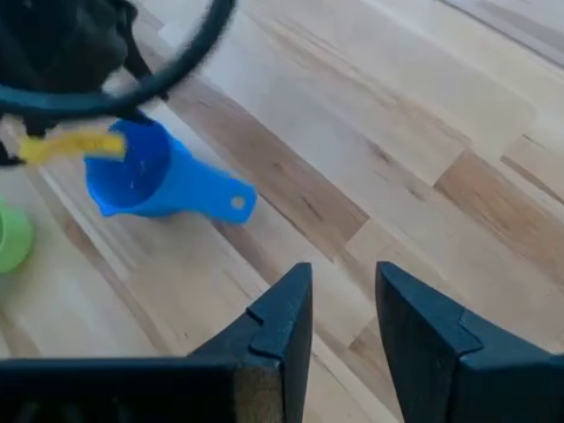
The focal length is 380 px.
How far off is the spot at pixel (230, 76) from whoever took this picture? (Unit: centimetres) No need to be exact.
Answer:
34 centimetres.
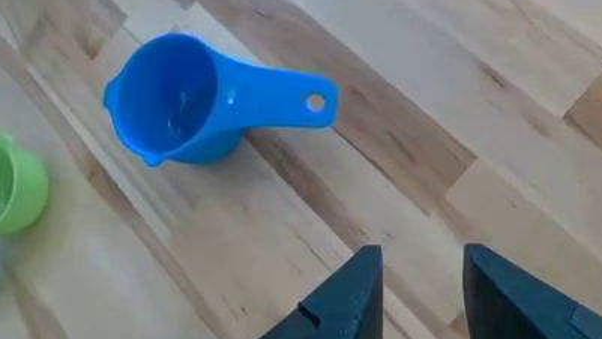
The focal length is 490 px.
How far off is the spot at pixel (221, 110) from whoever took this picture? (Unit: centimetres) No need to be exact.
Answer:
28 centimetres.
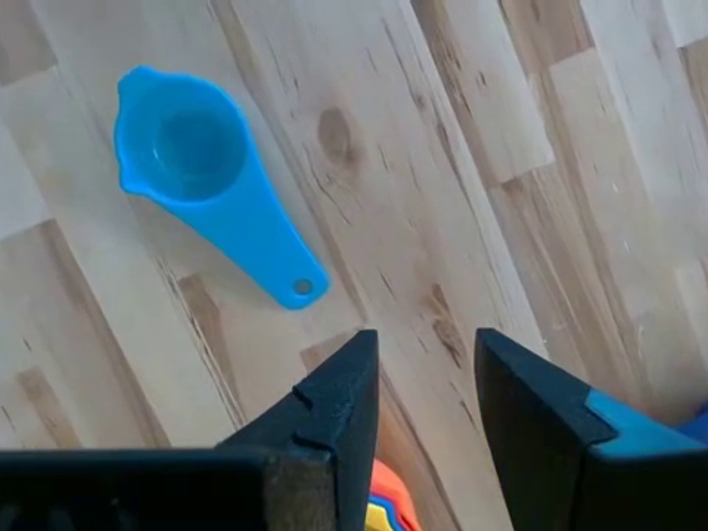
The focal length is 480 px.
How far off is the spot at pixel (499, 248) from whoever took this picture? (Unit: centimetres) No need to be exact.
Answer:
27 centimetres.
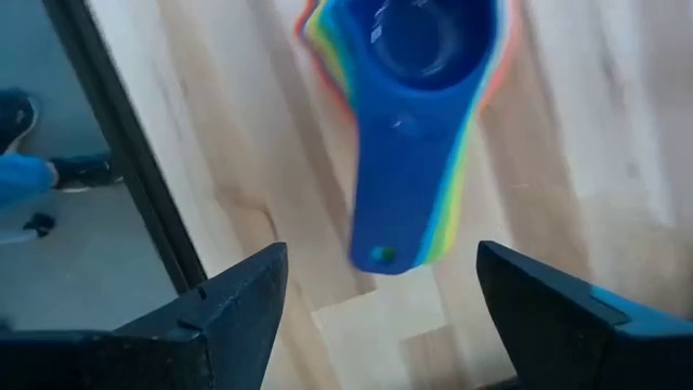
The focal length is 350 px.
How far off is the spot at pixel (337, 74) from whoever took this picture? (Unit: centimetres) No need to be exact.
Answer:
14 centimetres.
